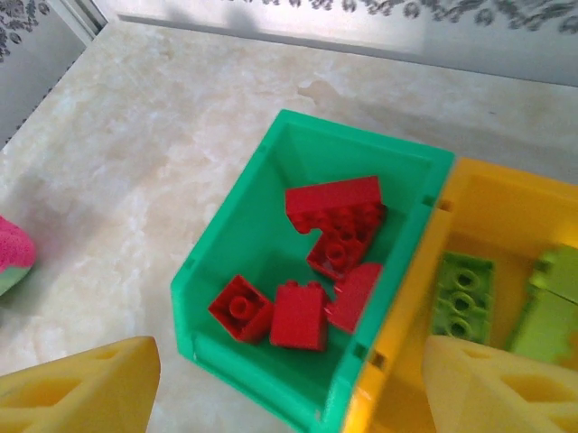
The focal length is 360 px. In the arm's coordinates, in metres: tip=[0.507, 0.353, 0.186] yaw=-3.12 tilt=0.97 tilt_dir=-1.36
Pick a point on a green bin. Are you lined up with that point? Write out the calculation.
Green bin: at (226, 262)
Where the gripper would land if lowered vertically: (339, 378)
Offset right in the picture ~ -0.074 m
Offset up in the picture ~ 0.076 m
Picture right, in the arm's axes = (cos(yaw), sin(yaw)) = (cos(-3.12), sin(-3.12)) = (-1.000, -0.022)
Picture up, in the arm's axes = (-sin(yaw), cos(yaw)) = (0.022, -1.000)
Move = offset right * picture right + offset up * picture up = -0.074 * (-1.000, -0.022) + 0.076 * (0.022, -1.000) = (0.076, -0.074) m
Target = tip + move = (0.507, 0.353) + (0.076, -0.074) = (0.583, 0.279) m
Distance to move = sqrt(0.076**2 + (-0.074)**2) = 0.106 m
Lined up (within 0.02 m)? 0.106 >= 0.02, so no
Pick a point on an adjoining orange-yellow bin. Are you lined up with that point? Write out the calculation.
Adjoining orange-yellow bin: at (488, 207)
Where the gripper would land if lowered vertically: (339, 378)
Offset right in the picture ~ 0.093 m
Offset up in the picture ~ 0.095 m
Picture right, in the arm's axes = (cos(yaw), sin(yaw)) = (cos(-3.12), sin(-3.12)) = (-1.000, -0.022)
Picture up, in the arm's axes = (-sin(yaw), cos(yaw)) = (0.022, -1.000)
Move = offset right * picture right + offset up * picture up = 0.093 * (-1.000, -0.022) + 0.095 * (0.022, -1.000) = (-0.091, -0.097) m
Target = tip + move = (0.507, 0.353) + (-0.091, -0.097) = (0.416, 0.256) m
Distance to move = sqrt((-0.091)**2 + (-0.097)**2) = 0.133 m
Lined up (within 0.02 m)? 0.133 >= 0.02, so no
